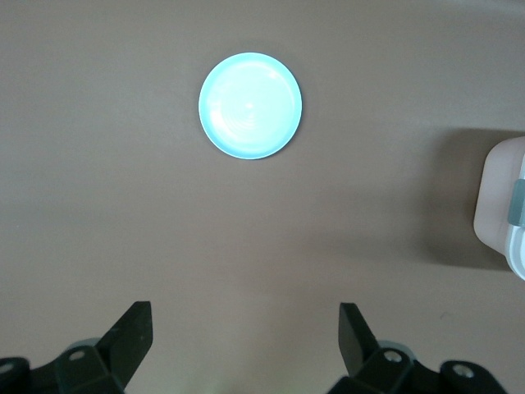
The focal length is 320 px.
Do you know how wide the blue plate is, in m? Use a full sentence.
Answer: Side to side, the width of the blue plate is about 0.185 m.
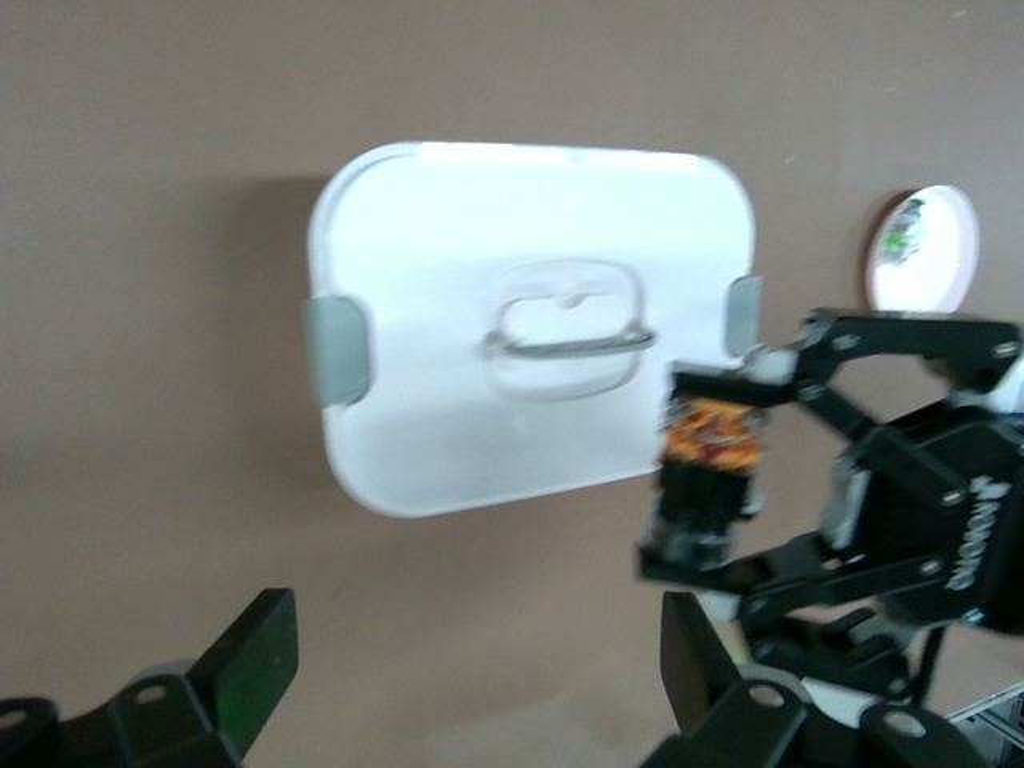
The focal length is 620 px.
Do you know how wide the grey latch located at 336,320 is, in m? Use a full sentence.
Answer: Side to side, the width of the grey latch located at 336,320 is about 0.035 m.
